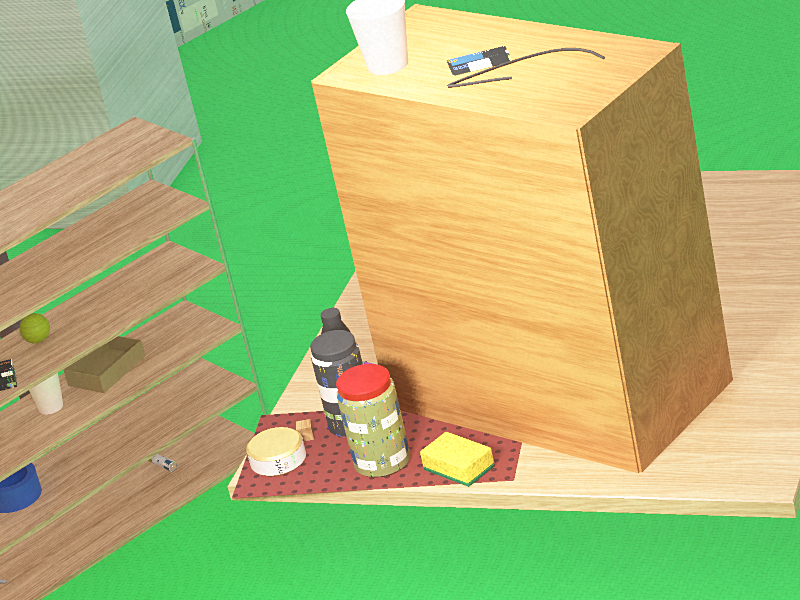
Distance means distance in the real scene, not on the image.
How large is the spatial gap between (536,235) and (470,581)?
133.3cm

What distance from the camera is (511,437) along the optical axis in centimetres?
394.2

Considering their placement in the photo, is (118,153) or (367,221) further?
(118,153)

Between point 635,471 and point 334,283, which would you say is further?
point 334,283

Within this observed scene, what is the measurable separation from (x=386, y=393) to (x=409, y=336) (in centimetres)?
13.0

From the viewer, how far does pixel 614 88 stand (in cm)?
360.9

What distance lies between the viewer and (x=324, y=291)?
5.862 meters

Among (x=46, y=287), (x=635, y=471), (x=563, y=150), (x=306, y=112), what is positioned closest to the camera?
(x=563, y=150)

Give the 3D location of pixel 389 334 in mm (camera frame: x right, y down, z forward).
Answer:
(-16, 51, 3991)

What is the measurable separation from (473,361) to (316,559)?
3.983ft

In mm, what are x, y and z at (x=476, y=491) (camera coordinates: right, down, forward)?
(109, 274, 3852)

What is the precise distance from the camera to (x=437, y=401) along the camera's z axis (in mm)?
4004

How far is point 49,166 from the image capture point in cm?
503.8

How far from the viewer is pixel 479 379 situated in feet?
12.853

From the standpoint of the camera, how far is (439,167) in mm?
3731

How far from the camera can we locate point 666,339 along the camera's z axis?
3.797m

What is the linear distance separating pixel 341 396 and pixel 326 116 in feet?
1.321
